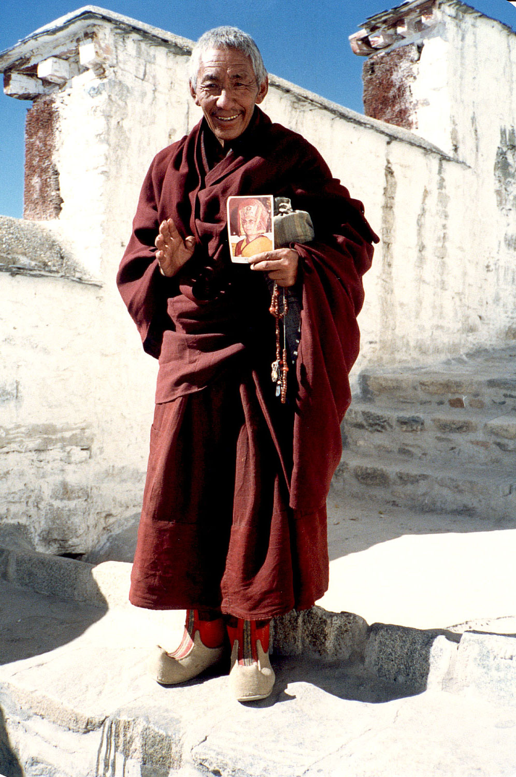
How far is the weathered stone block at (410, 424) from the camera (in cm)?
494.5
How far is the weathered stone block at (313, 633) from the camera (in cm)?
215.2
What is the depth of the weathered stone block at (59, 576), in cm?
290.4
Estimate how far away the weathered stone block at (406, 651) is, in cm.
201.2
